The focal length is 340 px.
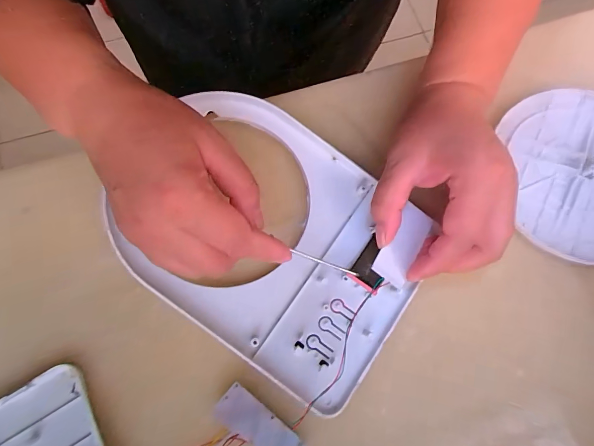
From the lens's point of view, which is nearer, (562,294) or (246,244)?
(246,244)

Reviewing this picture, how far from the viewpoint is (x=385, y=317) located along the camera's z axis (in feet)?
0.77

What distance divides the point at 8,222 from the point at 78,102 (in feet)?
0.39

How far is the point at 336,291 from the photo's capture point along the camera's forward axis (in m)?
0.24

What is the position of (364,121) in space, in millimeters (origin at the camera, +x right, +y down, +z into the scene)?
(55, -82, 275)

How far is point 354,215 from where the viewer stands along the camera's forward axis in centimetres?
25.2

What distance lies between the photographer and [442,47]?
229 millimetres

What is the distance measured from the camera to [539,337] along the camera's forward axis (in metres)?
0.25

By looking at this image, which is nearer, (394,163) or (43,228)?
(394,163)

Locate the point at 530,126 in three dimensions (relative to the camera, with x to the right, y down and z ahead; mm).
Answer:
(183, -75, 268)

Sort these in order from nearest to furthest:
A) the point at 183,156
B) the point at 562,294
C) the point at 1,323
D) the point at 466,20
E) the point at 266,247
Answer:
the point at 183,156
the point at 266,247
the point at 466,20
the point at 562,294
the point at 1,323

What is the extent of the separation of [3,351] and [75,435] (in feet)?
0.43

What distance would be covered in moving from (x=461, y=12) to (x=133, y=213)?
236 millimetres

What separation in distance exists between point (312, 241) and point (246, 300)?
6.2 cm

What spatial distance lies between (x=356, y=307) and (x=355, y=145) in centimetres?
12.3

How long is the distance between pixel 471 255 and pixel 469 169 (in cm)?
5.2

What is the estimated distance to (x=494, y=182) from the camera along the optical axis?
0.635 ft

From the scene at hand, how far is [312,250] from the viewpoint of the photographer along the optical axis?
0.24m

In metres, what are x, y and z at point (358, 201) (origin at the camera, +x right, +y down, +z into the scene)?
(0.046, -0.016, 0.256)

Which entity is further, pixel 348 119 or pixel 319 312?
pixel 348 119

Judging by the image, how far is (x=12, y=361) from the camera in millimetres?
305

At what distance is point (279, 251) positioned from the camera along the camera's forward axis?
20.4 cm

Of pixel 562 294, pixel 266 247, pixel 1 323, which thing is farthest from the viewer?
pixel 1 323
